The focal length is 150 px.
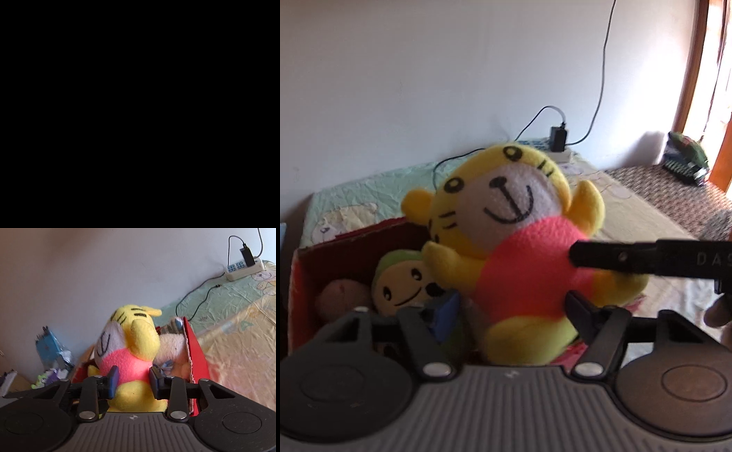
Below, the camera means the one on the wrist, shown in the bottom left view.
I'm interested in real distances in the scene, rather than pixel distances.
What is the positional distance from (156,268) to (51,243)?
0.539m

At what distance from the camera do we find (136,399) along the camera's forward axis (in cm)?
12.7

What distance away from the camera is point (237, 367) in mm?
256

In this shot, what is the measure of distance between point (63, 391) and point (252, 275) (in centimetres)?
62.5

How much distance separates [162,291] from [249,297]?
0.389 m

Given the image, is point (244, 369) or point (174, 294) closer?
point (244, 369)

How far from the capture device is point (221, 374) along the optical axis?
271mm

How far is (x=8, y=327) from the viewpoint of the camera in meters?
0.972

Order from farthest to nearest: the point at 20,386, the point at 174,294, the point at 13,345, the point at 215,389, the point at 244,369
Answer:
the point at 13,345, the point at 20,386, the point at 174,294, the point at 244,369, the point at 215,389

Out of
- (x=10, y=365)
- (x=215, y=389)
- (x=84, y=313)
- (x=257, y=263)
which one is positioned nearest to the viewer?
(x=215, y=389)

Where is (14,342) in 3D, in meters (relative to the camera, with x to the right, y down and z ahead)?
(-1.080, 0.040, 1.061)

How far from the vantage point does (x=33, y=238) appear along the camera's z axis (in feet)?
1.820

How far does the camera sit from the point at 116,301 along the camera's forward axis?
2.387ft

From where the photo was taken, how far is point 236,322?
33.8 cm

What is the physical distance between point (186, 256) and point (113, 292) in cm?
36.8

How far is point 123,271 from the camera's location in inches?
25.03

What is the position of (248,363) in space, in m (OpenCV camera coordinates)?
(0.213, 0.048, 0.243)

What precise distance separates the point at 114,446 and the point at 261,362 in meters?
0.300

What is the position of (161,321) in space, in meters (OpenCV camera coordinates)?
(0.091, -0.070, 0.602)

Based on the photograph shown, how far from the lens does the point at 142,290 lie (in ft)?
2.226

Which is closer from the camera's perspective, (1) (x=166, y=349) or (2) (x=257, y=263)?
(1) (x=166, y=349)

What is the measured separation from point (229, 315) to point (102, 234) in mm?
583

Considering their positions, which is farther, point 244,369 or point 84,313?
point 84,313
